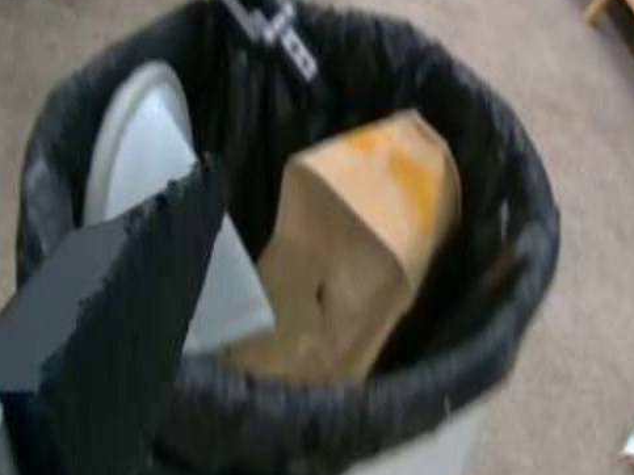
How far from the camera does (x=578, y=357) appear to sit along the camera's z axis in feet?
3.023

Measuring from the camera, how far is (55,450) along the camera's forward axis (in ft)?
0.251

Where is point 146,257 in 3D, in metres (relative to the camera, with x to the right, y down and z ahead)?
(-0.023, 0.002, 0.097)

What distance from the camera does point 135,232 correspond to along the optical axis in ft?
0.315

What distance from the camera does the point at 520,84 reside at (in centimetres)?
136.2

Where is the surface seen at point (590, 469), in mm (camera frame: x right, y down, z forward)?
(358, 231, 805)

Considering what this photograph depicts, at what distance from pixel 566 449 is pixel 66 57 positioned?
782mm

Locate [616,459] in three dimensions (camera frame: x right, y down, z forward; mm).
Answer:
(406, 230, 828)

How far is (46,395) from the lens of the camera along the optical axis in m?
0.075

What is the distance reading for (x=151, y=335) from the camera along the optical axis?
0.098 meters

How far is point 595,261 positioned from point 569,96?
0.451 m

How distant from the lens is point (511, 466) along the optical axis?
77.2 centimetres

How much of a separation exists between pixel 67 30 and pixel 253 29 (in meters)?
0.599

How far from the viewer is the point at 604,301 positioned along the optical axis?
1.018 m

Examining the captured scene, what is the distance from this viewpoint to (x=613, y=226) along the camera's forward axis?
1161mm

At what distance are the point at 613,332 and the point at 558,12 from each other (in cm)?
95.5
